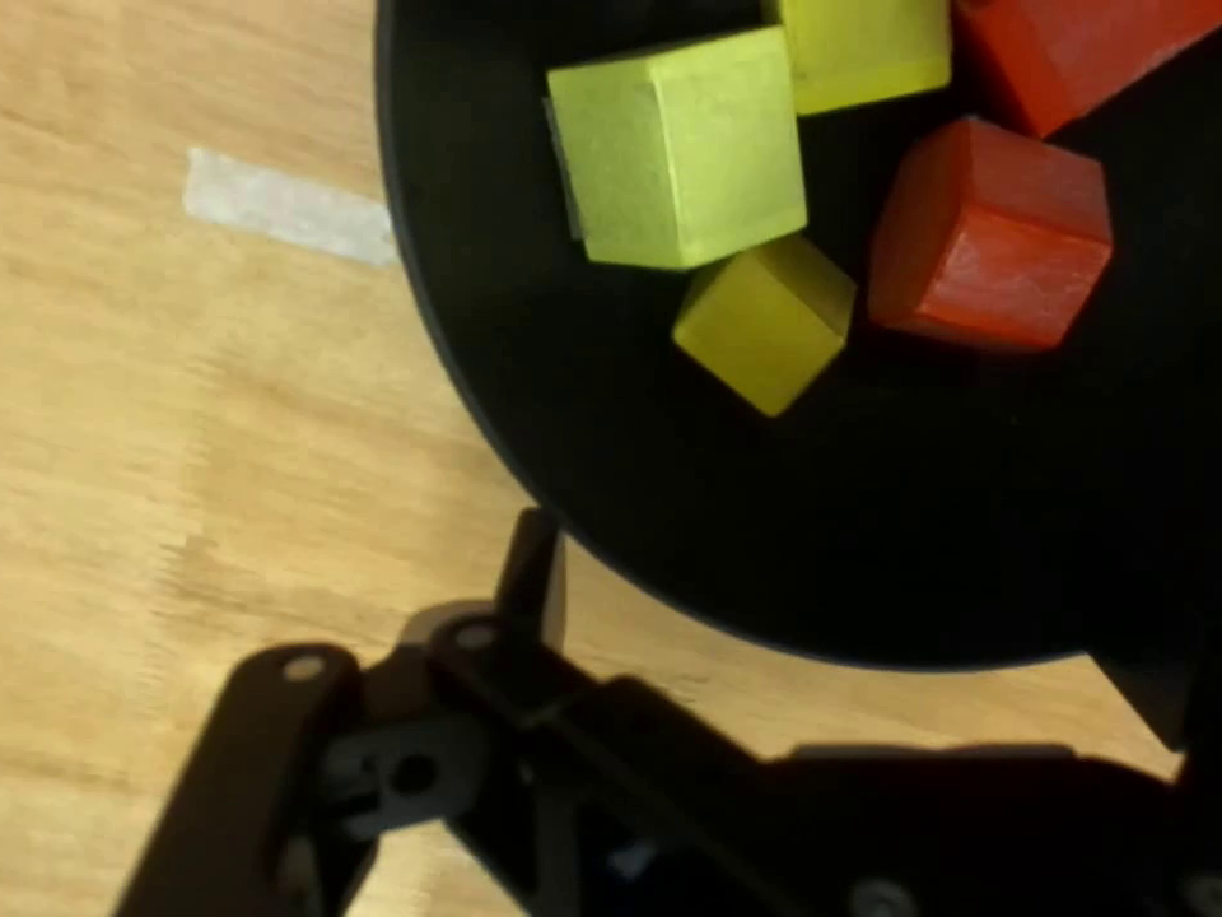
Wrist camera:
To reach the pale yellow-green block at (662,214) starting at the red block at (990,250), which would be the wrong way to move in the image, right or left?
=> Right
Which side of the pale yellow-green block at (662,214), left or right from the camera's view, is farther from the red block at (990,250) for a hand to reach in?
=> Left
